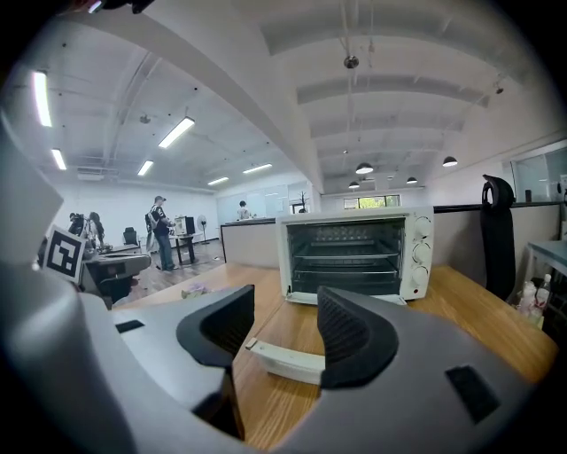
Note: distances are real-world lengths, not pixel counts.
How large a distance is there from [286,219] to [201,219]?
20.732 ft

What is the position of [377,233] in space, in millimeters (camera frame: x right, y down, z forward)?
(367, 44, 463)

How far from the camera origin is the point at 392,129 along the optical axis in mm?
2813

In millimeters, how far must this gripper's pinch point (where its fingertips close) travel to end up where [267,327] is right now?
268

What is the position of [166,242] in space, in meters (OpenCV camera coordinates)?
(-2.686, 0.455, 2.441)

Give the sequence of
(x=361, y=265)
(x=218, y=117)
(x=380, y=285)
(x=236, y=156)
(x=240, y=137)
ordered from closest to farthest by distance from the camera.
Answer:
(x=380, y=285) < (x=361, y=265) < (x=218, y=117) < (x=240, y=137) < (x=236, y=156)

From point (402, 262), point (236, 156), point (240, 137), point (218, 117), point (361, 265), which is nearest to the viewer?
point (402, 262)

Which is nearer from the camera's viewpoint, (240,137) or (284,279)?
(284,279)

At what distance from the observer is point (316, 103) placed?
96.89 inches

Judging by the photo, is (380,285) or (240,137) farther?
(240,137)

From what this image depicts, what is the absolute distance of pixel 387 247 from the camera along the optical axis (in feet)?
1.20

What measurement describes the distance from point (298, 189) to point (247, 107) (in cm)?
400.9

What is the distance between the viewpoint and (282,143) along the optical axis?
6.079 ft

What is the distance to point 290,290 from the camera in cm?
37.8

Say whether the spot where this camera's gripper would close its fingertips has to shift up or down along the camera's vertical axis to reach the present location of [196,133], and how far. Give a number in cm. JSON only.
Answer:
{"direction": "up", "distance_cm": 253.2}

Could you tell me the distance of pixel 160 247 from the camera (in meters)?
2.37

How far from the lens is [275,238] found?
0.69m

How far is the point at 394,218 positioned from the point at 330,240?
306mm

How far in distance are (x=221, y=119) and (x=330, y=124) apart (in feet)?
9.79

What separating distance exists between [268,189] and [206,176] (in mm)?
3036

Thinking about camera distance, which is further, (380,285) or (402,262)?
(380,285)

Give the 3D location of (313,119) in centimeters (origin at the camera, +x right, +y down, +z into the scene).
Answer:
(77.4, -278.6, 305.0)

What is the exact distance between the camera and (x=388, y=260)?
0.37 meters

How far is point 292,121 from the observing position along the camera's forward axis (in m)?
2.12

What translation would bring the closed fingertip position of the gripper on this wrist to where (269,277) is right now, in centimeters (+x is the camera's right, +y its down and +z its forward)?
(-6.0, 19.4, 47.3)

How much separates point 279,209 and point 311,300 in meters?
4.90

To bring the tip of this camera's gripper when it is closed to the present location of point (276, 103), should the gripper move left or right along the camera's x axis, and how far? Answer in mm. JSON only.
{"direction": "left", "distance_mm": 98}
